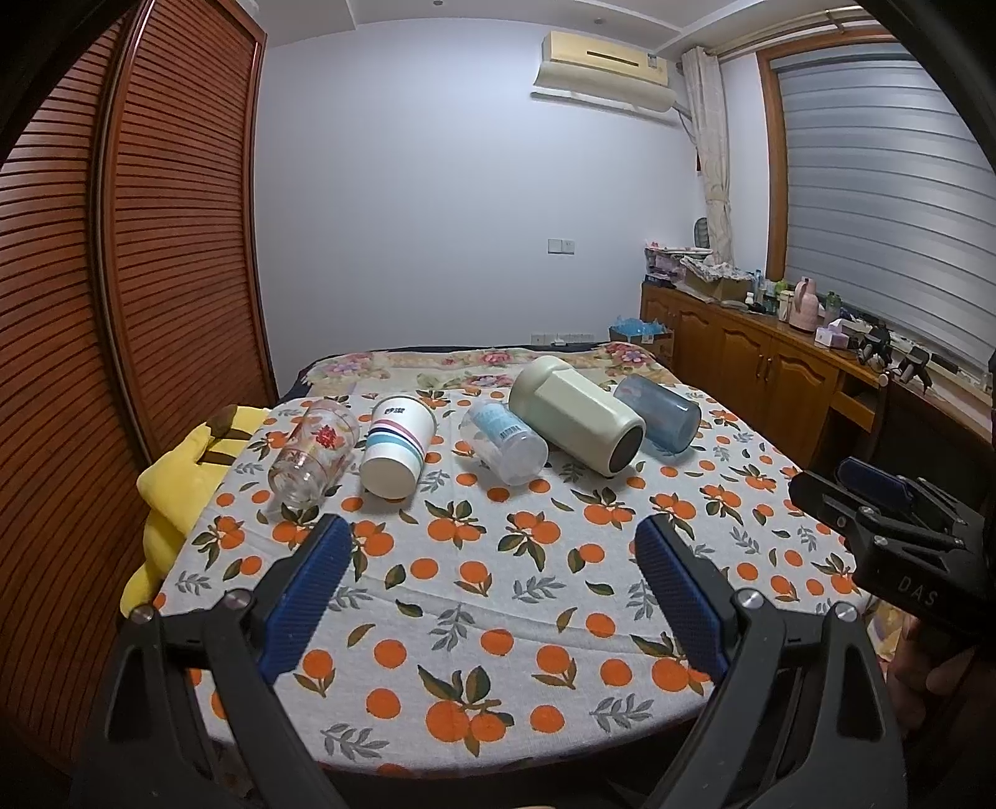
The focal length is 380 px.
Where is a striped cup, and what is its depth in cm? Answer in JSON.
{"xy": [399, 445], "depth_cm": 32.4}
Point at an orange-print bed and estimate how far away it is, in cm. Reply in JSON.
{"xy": [498, 598], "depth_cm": 24.4}
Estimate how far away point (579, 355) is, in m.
1.558
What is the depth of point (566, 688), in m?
0.180
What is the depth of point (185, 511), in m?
0.394
